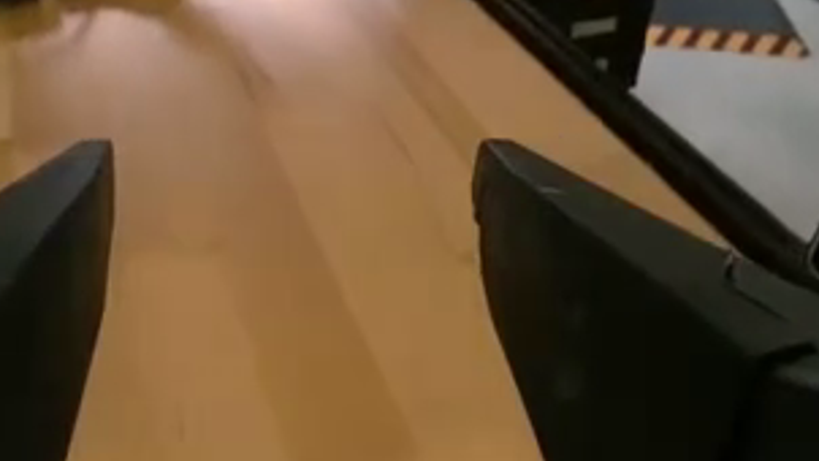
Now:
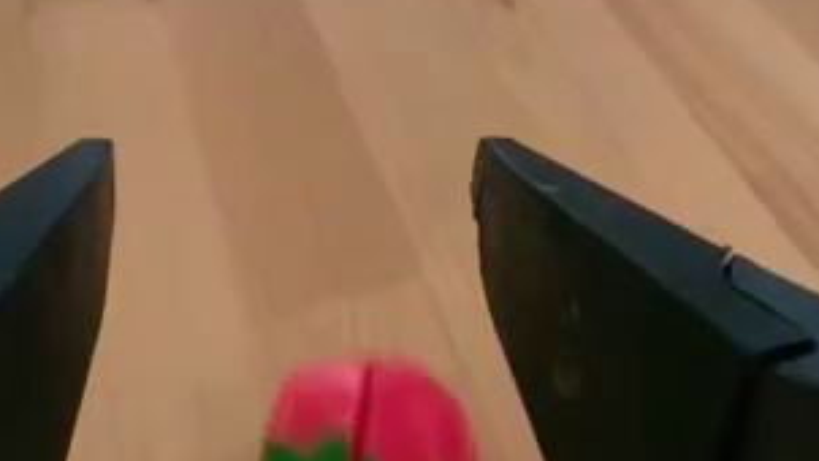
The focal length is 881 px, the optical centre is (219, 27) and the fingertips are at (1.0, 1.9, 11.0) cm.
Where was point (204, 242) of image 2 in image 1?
[260, 430]
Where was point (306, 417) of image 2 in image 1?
out of view
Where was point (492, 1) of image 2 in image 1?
[460, 261]
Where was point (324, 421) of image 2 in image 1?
out of view
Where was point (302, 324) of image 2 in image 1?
out of view
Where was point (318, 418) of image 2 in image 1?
out of view
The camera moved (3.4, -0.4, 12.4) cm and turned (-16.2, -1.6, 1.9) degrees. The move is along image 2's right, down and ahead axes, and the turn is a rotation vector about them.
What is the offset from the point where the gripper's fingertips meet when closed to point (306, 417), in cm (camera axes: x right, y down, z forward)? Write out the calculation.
In image 1: out of view, so can't triangulate
Estimated depth ≈ 17.0 cm
Right of the camera = (x - centre x) * depth / focal length = (306 - 219) * 17.0 / 881 = 1.7 cm
Down from the camera = (y - centre y) * depth / focal length = (417 - 27) * 17.0 / 881 = 7.5 cm
From the fingertips = (right, down, depth) - fingertips = (1.7, 7.5, 17.0) - (1.0, 1.9, 11.0) = (0.7, 5.6, 6.0) cm
If I closed now, would that point be between the fingertips? no
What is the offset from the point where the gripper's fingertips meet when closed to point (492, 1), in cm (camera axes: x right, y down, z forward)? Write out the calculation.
In image 1: (460, 261)
Lens distortion: small, but there's too little parallax to triangulate reliably
Estimated depth ≈ 30.6 cm
Right of the camera = (x - centre x) * depth / focal length = (492 - 219) * 30.6 / 881 = 9.5 cm
Down from the camera = (y - centre y) * depth / focal length = (1 - 27) * 30.6 / 881 = -0.9 cm
From the fingertips = (right, down, depth) - fingertips = (9.5, -0.9, 30.6) - (1.0, 1.9, 11.0) = (8.5, -2.8, 19.6) cm
If I closed now, would that point be between the fingertips? no
